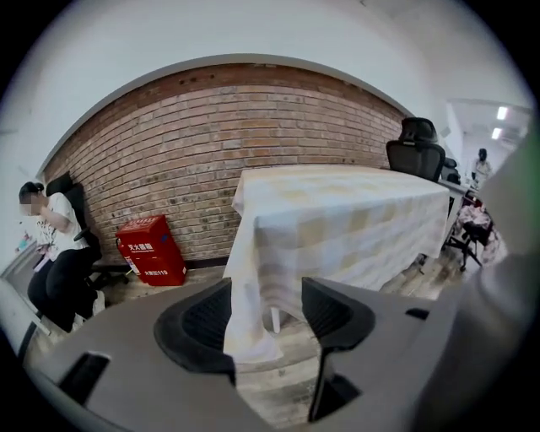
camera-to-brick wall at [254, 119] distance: 68 cm.
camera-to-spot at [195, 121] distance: 61 cm.
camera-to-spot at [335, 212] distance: 13 cm.
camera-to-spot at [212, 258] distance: 102 cm.
